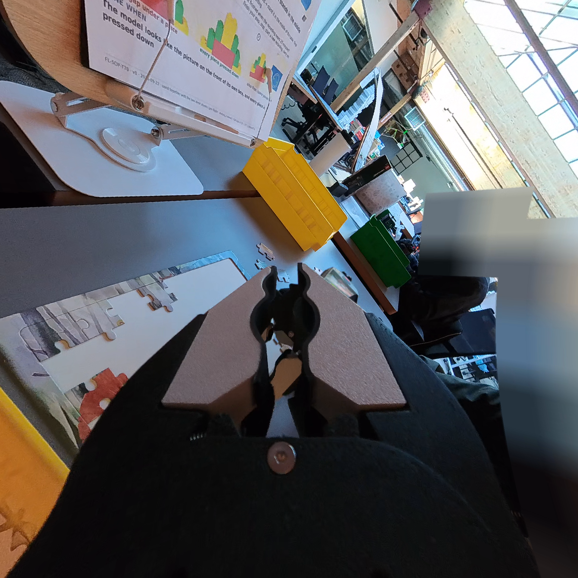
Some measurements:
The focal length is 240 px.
In this image, the depth of the spot at pixel (254, 256) is roughly four hundred seventy-eight millimetres.
Comparing the spot at pixel (43, 46) and the spot at pixel (285, 254), the more distant object is the spot at pixel (285, 254).
Of the spot at pixel (329, 101) and the spot at pixel (197, 407), the lower depth value goes to the spot at pixel (197, 407).
From the viewpoint of this photo, the spot at pixel (72, 551) is thirty-nine millimetres away.
The camera is separated from the spot at pixel (122, 256) by two hundred eighty-six millimetres.
Going straight from the spot at pixel (329, 101) to the spot at pixel (197, 407) covers six thousand two hundred ninety-one millimetres.
